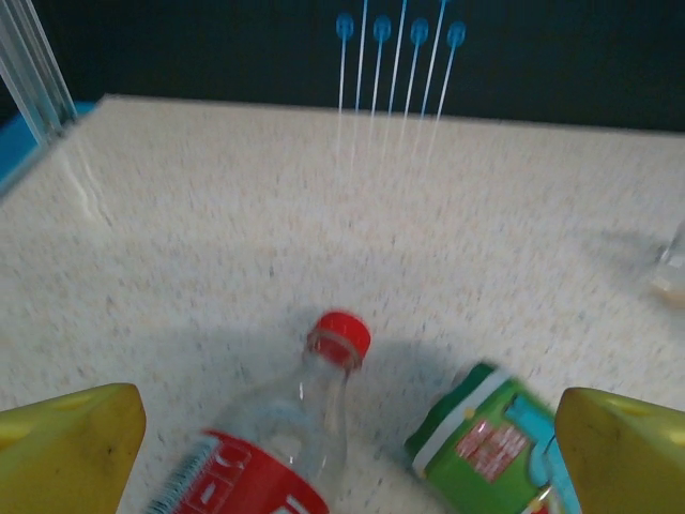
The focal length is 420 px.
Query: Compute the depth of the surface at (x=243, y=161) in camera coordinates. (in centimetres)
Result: 38.1
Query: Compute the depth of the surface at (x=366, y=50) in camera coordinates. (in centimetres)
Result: 41.9
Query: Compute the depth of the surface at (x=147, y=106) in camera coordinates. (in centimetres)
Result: 44.4
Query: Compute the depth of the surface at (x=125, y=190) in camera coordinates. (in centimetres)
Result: 34.1
